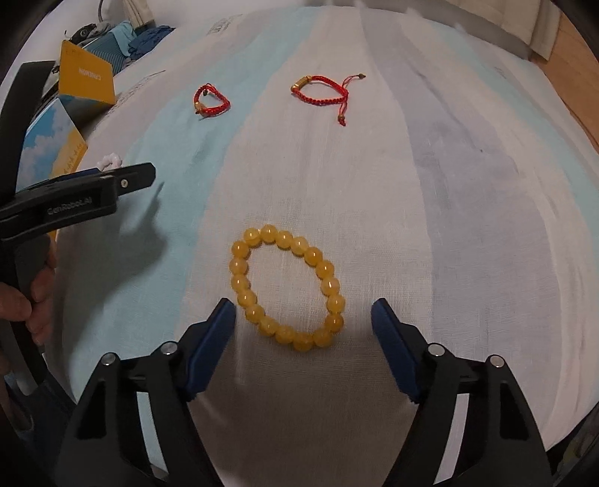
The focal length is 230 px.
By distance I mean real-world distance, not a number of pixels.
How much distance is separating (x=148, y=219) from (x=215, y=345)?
0.119 m

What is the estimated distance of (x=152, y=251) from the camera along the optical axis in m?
0.134

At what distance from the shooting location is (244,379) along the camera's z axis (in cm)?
10.1

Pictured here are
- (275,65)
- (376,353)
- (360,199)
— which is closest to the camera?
(376,353)

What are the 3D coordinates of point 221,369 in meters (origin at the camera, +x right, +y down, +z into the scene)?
(-0.045, 0.066, 0.103)

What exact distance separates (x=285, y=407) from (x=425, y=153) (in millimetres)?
202

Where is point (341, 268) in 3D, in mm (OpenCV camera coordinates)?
(19, 13, 125)

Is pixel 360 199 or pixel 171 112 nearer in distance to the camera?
pixel 360 199

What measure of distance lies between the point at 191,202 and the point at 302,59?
298 millimetres

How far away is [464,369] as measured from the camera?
0.061 m

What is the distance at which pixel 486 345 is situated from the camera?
0.098 metres

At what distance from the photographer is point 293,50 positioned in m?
0.310

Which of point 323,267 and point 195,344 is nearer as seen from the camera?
point 195,344

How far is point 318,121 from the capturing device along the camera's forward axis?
0.179 meters

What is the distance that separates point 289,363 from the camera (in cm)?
10.4

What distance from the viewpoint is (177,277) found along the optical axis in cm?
12.5

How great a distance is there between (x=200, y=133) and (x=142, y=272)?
13.5 cm

